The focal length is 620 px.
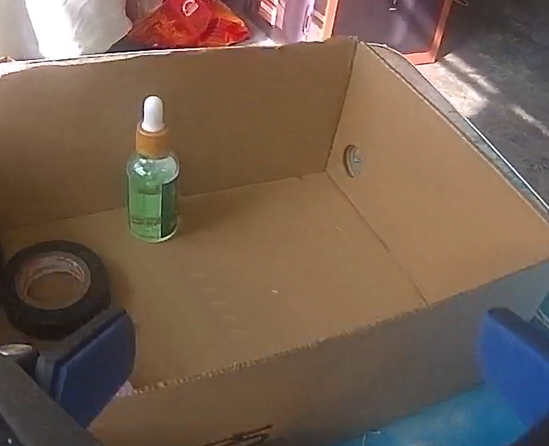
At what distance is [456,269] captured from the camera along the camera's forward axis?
381 mm

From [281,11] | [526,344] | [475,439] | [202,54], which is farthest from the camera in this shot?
[281,11]

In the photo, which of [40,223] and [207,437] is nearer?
[207,437]

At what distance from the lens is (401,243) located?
16.98 inches

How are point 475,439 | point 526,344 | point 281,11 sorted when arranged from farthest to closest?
point 281,11
point 475,439
point 526,344

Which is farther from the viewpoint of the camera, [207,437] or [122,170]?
[122,170]

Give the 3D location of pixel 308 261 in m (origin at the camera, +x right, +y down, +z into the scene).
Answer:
(0.023, 0.026, 0.428)

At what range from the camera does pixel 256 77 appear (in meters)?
0.415

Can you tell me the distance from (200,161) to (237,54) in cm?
8.6

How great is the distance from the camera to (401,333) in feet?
0.852

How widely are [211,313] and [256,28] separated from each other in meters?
1.556

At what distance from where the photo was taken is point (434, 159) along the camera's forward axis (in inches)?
14.97

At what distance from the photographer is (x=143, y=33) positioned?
60.62 inches

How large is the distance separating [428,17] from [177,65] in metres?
1.417

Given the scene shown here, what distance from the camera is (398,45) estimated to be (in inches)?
65.14

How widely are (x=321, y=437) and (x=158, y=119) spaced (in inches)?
8.20

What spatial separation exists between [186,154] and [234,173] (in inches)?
1.78

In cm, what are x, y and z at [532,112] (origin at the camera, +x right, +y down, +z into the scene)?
(72.3, -30.1, 162.6)

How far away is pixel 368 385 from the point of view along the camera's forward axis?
0.286 m

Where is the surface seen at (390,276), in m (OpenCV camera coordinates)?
(0.080, 0.037, 0.427)

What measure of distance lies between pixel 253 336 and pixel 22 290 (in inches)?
5.71

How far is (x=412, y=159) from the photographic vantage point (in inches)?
15.83

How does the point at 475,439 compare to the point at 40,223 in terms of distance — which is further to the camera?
the point at 40,223
